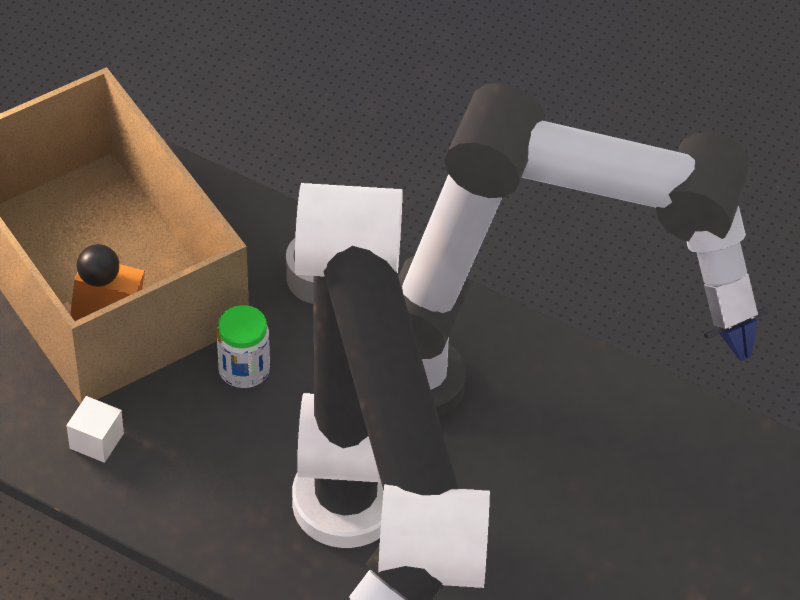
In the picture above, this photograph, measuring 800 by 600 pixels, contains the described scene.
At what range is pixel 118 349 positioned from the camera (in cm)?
342.9

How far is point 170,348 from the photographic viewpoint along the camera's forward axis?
349.5 cm

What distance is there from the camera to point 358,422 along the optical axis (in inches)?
125.23

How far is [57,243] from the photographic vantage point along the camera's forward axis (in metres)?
3.643

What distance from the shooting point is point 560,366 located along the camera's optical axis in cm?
353.1

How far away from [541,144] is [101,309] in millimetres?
657

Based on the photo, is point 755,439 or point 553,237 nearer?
point 755,439

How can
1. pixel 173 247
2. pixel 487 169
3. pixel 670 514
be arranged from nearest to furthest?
pixel 487 169 < pixel 670 514 < pixel 173 247

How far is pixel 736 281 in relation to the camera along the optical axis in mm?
3192

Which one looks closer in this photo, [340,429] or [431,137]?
[340,429]

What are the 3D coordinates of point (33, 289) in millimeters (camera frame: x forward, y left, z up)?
(3427, 482, 14)

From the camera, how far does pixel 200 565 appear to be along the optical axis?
3322mm

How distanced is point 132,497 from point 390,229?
665 mm

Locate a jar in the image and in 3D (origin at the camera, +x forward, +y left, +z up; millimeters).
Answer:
[243,346], at (3423, 206, -61)

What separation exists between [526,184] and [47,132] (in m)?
1.221

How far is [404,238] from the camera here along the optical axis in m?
4.542

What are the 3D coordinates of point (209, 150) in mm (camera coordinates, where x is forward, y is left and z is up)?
(4659, 341, 267)

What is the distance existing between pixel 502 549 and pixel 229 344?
0.449 metres
